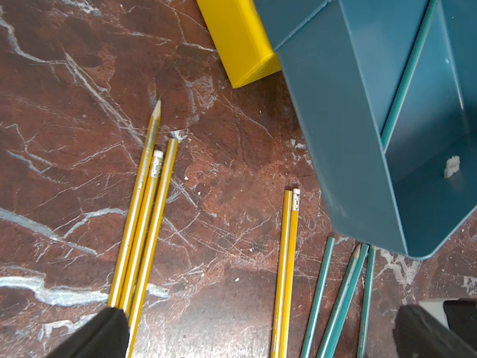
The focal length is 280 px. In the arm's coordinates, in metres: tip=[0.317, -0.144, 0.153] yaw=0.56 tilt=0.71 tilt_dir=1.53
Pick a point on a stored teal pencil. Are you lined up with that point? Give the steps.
Stored teal pencil: pixel (412, 60)
Where the gripper would land, going straight down: (183, 248)
Gap right in the picture ≈ 0.162 m
Gap up in the picture ≈ 0.140 m
Picture right, in the arm's axes = (cos(yaw), sin(yaw)) = (cos(0.56), sin(0.56)) = (0.847, 0.531)
Picture up, in the arm's axes = (-sin(yaw), cos(yaw)) = (-0.531, 0.847)
Move = gap right × picture right + gap up × picture up = 0.162 × (0.847, 0.531) + 0.140 × (-0.531, 0.847) = (0.063, 0.205) m
New position = tip + move = (0.317, -0.144) + (0.063, 0.205) = (0.380, 0.061) m
Length of the move = √(0.063² + 0.205²) = 0.214 m
Lined up (within 0.02 m)? 0.214 ≥ 0.02, so no
